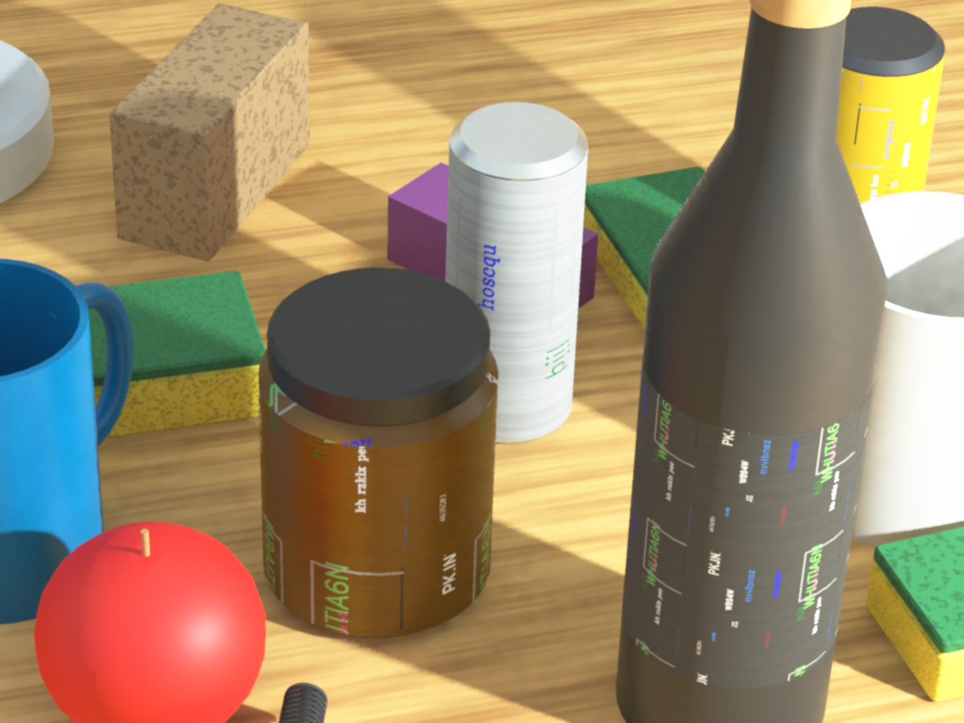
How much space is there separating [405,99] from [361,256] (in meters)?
0.137

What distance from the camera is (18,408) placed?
92.6cm

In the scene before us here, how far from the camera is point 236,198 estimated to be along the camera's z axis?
3.884 ft

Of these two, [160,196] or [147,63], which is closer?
[160,196]

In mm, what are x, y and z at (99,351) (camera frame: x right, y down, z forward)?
(-153, -4, 1062)

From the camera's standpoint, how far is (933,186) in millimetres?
1241

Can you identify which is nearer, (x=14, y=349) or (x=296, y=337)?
(x=296, y=337)

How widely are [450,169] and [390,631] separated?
0.588 ft

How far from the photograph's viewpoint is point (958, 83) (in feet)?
4.322

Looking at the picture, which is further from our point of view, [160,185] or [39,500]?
[160,185]

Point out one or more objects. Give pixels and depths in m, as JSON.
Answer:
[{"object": "can", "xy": [520, 253], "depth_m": 1.015}, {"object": "jar", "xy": [377, 451], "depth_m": 0.921}]

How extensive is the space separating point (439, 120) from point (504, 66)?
6.1 centimetres

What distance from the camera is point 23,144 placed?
3.928 feet

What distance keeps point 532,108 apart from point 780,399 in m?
0.236

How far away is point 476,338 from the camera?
36.97 inches

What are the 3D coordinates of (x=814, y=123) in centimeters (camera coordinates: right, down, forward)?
(10.0, -7.2, 80.1)

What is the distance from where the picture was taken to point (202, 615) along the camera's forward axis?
2.930ft

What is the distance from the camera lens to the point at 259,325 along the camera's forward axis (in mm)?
1136
